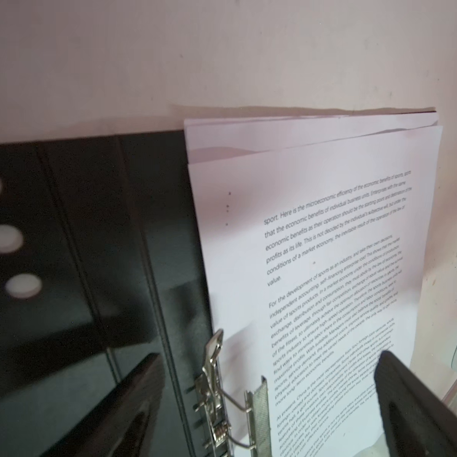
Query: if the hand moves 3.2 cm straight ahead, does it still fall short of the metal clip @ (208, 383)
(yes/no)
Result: No.
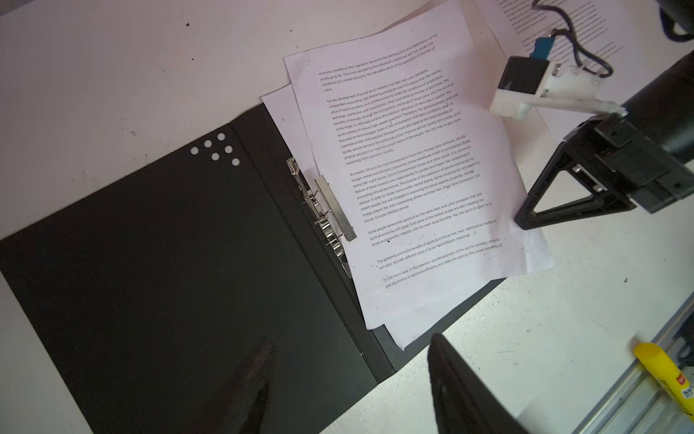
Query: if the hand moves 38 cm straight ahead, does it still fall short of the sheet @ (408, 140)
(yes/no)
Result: No.
